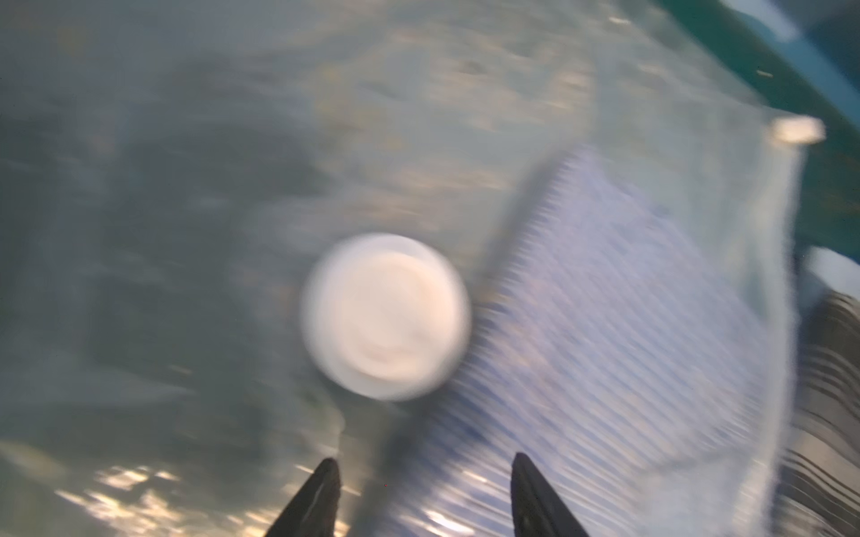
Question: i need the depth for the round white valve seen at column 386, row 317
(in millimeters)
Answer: 111 mm

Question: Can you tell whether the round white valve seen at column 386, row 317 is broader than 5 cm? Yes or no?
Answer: Yes

